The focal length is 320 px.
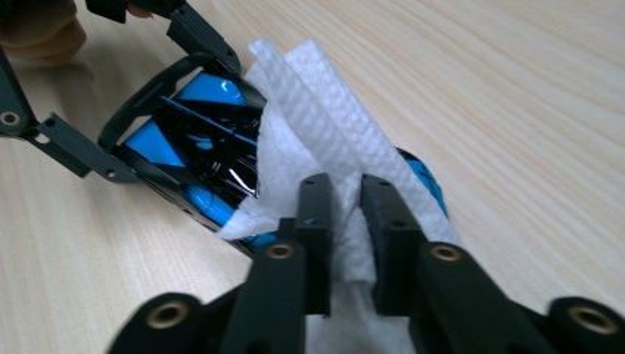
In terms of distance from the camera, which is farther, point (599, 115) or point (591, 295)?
point (599, 115)

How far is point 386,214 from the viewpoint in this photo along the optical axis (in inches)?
2.98

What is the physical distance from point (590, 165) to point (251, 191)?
0.152 meters

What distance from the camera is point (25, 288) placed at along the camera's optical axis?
0.138 m

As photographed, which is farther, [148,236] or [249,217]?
[148,236]

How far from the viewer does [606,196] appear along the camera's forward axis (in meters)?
0.137

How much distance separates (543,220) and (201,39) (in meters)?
0.174

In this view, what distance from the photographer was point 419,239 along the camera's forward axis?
70mm

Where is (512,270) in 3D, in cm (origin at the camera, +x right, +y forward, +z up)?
(7.9, 12.5, -3.7)

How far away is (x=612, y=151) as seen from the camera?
0.484 ft

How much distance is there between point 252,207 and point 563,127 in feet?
0.511

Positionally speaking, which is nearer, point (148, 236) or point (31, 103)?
point (148, 236)

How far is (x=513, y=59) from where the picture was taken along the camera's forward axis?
18.2cm

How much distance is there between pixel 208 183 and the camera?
0.129m

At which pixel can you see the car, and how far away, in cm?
(199,139), 13.8 cm

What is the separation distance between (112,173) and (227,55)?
0.076 meters

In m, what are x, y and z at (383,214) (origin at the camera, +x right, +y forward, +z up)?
(0.017, 0.076, -0.009)

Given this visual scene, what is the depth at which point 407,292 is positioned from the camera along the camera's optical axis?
72mm
